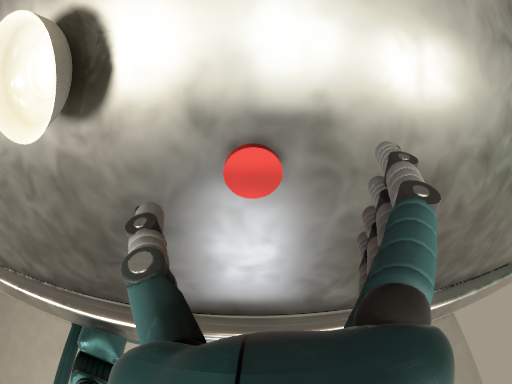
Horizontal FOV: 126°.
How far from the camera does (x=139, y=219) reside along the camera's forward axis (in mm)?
123

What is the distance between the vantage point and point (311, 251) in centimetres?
27.7

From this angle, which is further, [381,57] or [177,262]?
[177,262]

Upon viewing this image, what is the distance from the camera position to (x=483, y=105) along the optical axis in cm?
16.4

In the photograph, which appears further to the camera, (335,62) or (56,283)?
(56,283)

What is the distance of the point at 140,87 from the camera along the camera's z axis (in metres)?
0.161

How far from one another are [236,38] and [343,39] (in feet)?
0.270

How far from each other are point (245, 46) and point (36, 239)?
427 mm

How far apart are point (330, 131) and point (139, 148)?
0.562ft

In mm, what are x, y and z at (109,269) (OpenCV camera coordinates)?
(-227, 120, 297)

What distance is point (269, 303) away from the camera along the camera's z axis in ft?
1.145

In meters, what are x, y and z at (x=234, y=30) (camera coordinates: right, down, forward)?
(-0.016, -0.118, 0.141)

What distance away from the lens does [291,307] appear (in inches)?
14.23

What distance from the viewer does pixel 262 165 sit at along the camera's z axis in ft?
0.646

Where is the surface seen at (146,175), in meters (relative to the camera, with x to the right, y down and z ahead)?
(-0.106, -0.016, 0.208)

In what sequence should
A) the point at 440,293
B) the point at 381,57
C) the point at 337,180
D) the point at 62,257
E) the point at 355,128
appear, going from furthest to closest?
the point at 440,293 → the point at 62,257 → the point at 337,180 → the point at 355,128 → the point at 381,57

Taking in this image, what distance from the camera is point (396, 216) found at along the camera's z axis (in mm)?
64

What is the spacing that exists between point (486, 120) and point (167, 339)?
358mm

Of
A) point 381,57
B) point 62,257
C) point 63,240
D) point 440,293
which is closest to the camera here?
point 381,57

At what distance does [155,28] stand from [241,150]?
0.123m

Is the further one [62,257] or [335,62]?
[62,257]

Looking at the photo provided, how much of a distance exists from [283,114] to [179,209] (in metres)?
0.140

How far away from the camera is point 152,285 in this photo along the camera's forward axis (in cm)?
8.2
